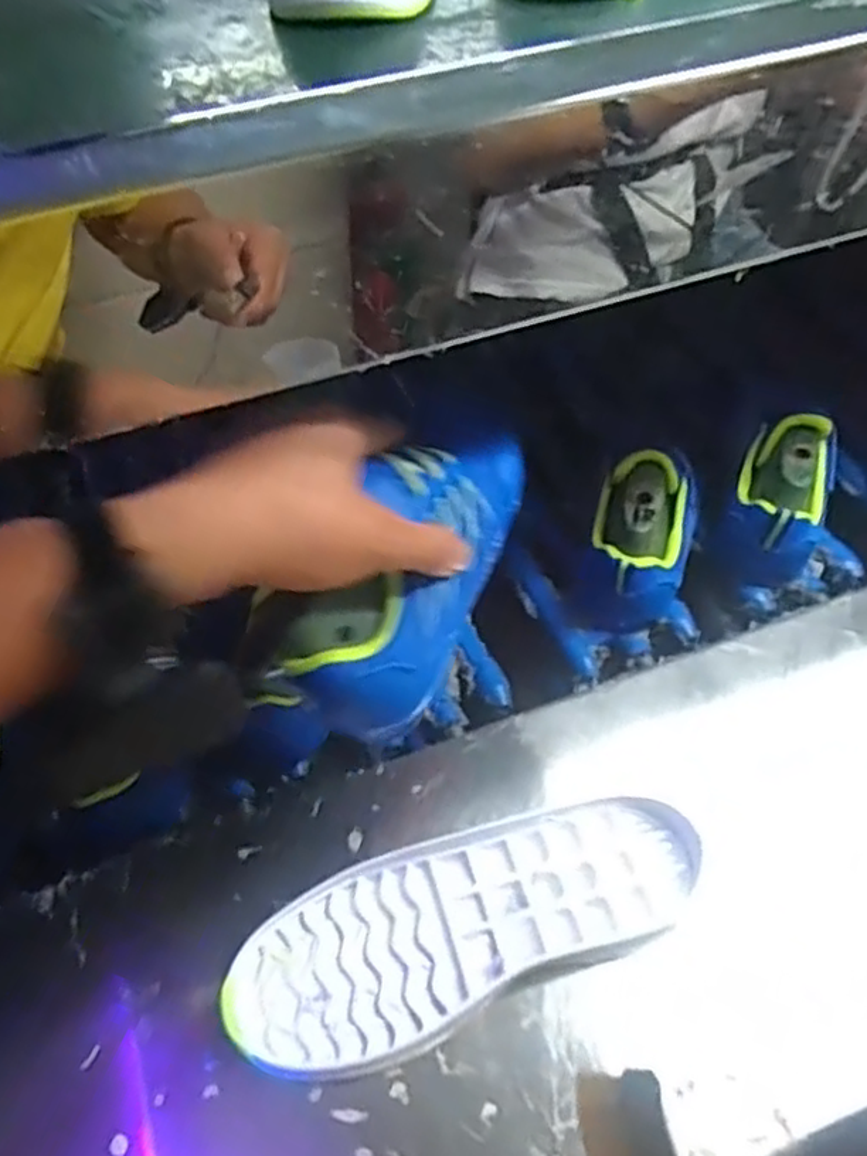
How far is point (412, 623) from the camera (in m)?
0.368
